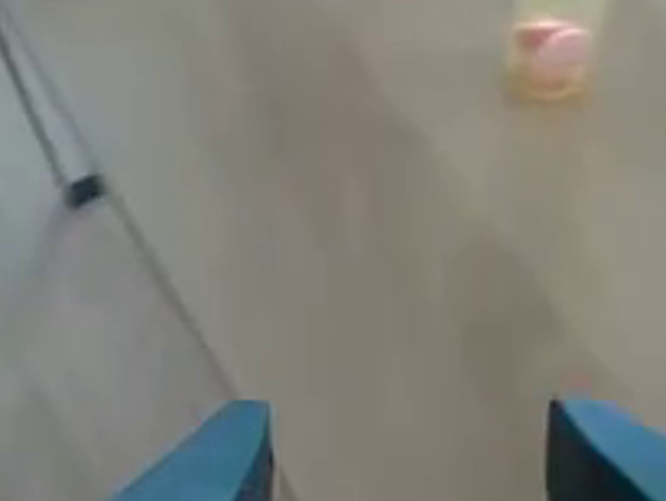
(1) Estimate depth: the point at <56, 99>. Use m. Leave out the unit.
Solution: 0.300
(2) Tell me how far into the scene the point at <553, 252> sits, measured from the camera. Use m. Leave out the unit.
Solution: 0.272
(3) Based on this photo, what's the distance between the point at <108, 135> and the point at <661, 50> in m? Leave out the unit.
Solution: 0.158
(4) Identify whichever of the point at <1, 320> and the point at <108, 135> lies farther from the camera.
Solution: point at <1, 320>
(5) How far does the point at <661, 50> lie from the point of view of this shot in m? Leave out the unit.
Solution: 0.303
